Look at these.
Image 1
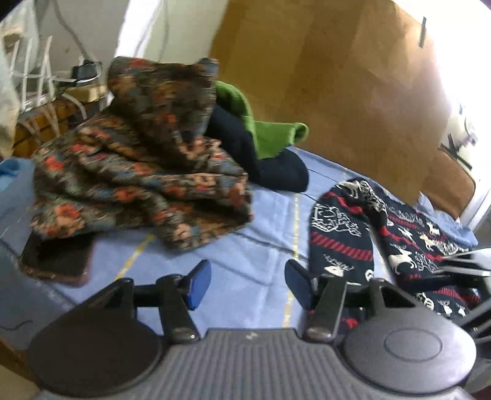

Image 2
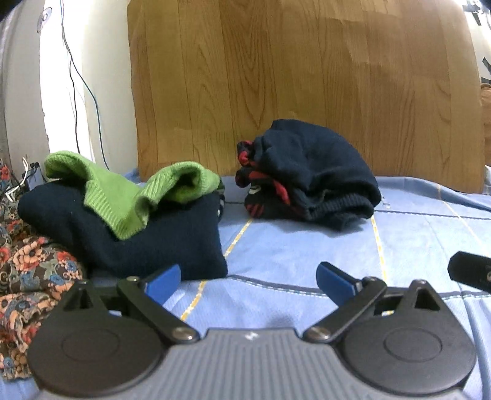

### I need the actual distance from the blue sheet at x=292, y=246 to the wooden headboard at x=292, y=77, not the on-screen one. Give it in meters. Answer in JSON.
{"value_m": 0.30}

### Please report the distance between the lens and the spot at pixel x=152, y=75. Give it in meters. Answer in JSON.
{"value_m": 0.40}

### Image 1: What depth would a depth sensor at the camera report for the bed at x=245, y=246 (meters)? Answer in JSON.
{"value_m": 0.25}

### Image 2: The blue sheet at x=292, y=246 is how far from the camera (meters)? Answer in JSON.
{"value_m": 0.23}

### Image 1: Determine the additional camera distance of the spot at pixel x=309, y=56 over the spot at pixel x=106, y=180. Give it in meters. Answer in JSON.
{"value_m": 0.30}

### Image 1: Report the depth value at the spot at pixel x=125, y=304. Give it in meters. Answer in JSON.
{"value_m": 0.07}

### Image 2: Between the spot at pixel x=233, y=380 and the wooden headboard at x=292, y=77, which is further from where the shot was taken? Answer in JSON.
{"value": "wooden headboard at x=292, y=77"}

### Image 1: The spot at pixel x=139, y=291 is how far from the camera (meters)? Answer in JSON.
{"value_m": 0.09}

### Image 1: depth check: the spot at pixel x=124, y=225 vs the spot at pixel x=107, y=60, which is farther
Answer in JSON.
{"value": "spot at pixel x=107, y=60"}

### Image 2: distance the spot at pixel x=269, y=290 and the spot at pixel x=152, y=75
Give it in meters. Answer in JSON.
{"value_m": 0.48}

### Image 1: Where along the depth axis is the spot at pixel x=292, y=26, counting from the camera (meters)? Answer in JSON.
{"value_m": 0.44}

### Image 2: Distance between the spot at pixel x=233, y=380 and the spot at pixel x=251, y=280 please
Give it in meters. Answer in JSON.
{"value_m": 0.15}

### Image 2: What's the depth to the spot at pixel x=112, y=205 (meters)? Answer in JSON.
{"value_m": 0.21}

